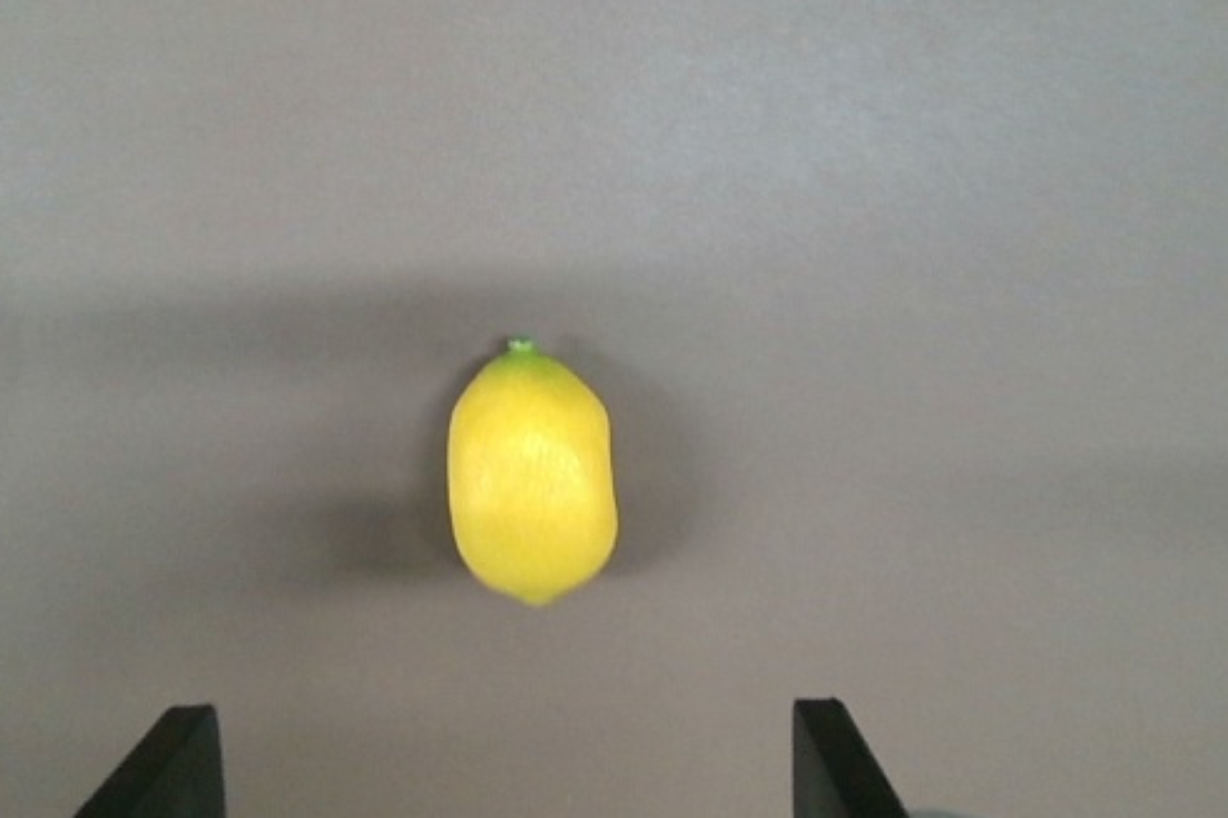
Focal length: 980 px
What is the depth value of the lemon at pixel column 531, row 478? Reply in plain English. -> Roughly 30.5 cm.
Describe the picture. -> A single yellow lemon with a green stem end lies on a plain greyish surface, with the tips of two dark gripper fingers showing at the bottom.
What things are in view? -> A yellow lemon on a plain grey surface, and two dark gripper fingers at the bottom edge.
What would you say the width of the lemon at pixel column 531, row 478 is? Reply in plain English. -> I'd put it at 5.4 cm.
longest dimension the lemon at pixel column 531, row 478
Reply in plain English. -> Roughly 9.0 cm at its longest.
